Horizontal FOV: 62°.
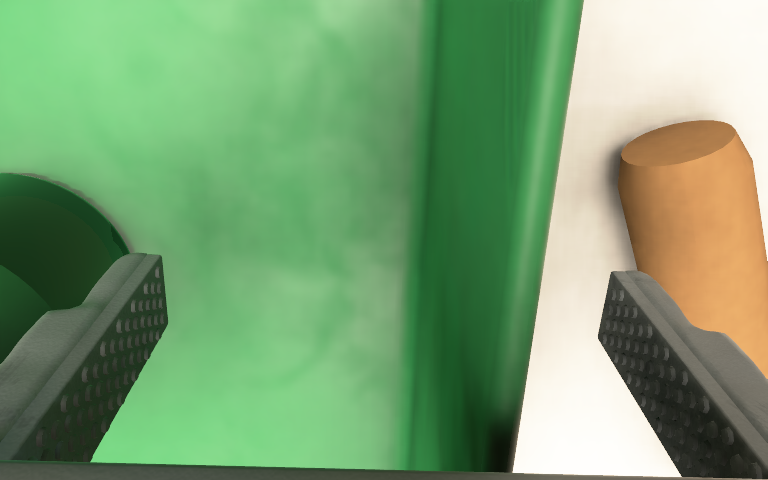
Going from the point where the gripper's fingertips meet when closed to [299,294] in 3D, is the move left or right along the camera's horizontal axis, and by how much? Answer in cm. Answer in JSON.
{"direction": "left", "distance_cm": 2.9}

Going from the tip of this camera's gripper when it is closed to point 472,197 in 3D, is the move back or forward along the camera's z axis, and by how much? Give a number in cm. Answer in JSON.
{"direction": "back", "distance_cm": 5.0}

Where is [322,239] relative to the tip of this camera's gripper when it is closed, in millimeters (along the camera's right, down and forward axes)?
(-21, -15, 43)

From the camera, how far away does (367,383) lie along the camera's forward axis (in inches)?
9.01

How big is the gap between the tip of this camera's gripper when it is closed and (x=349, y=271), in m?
0.049

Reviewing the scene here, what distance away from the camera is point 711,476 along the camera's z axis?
0.364ft

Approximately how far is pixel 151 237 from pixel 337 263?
0.196ft

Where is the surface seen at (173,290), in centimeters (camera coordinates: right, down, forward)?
(-7.0, 1.7, 21.2)

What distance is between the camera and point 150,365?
0.224 metres

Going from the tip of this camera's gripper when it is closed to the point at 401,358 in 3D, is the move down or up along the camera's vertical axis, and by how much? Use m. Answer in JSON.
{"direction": "down", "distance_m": 0.027}

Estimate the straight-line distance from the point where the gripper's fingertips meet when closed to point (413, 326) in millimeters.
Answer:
57

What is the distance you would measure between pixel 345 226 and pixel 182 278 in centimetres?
5.7

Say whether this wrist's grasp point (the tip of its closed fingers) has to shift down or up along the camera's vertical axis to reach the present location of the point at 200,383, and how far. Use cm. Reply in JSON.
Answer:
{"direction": "down", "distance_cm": 3.6}

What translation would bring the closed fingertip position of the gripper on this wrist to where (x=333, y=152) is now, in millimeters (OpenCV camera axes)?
(-16, -41, 31)

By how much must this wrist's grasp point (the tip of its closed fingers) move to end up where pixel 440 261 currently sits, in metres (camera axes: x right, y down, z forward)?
(0.013, -0.009, -0.005)

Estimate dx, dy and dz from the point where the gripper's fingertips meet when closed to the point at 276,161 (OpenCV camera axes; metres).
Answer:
(-0.033, -0.038, 0.032)

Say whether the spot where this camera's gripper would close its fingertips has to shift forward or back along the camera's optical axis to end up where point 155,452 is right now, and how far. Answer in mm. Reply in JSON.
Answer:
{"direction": "forward", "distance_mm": 77}

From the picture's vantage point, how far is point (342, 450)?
0.791 ft

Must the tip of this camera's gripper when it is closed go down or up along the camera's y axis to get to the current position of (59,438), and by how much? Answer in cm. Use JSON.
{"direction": "down", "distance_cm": 1.8}

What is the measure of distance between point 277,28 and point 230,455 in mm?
156
